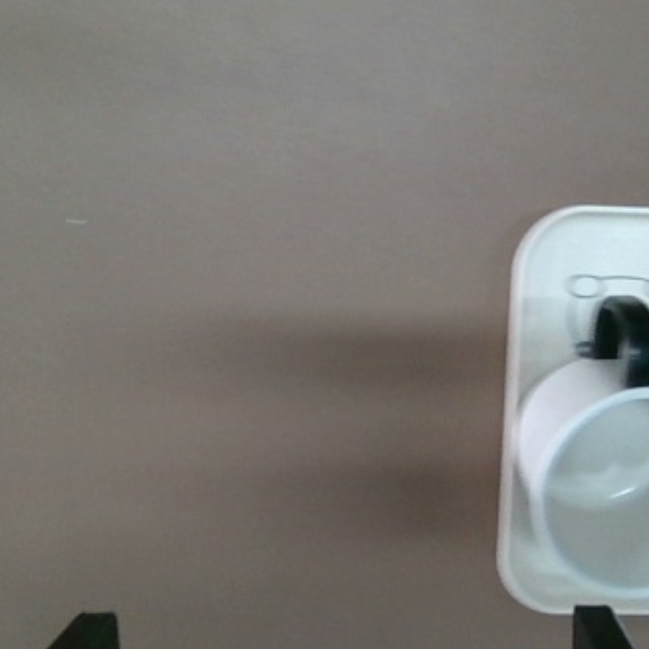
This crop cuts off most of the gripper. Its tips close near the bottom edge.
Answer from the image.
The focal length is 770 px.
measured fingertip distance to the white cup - 0.289m
